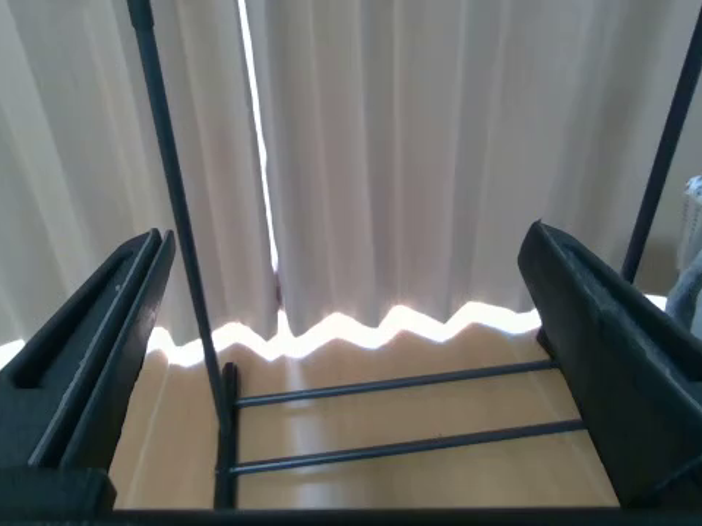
> Give the 3D distance separating the spot at pixel [348, 282] and the spot at pixel [208, 249]. [inches] Round it. Format: JSON
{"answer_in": 13}
> In terms of depth, which comes first from the camera: the spot at pixel [370, 497] or the spot at pixel [348, 282]? Format: JSON
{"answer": "spot at pixel [370, 497]"}
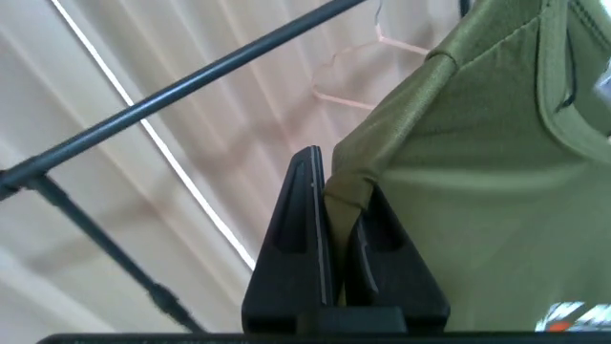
> Give the 3D distance separating the spot at pixel [297, 138] and the spot at pixel [132, 268]. [inches] Round it. Format: JSON
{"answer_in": 20}
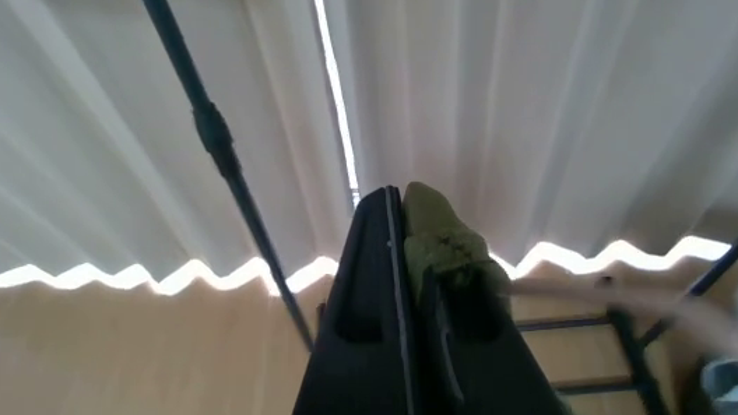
> Give the 3D distance separating the spot at pixel [153, 173] and the spot at pixel [46, 208]. [inches] Round it. Format: JSON
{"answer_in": 13}
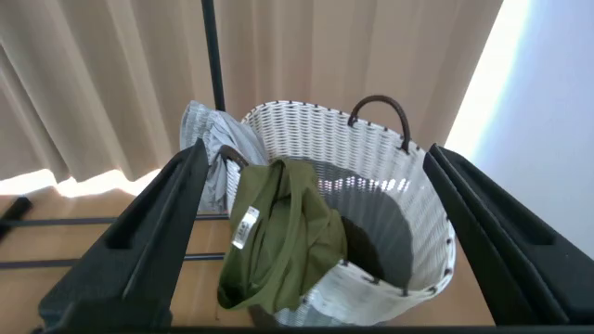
> Give the 3D distance separating the spot at pixel [323, 137] and the spot at pixel [55, 83]. [inches] Round it. Format: JSON
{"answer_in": 31}
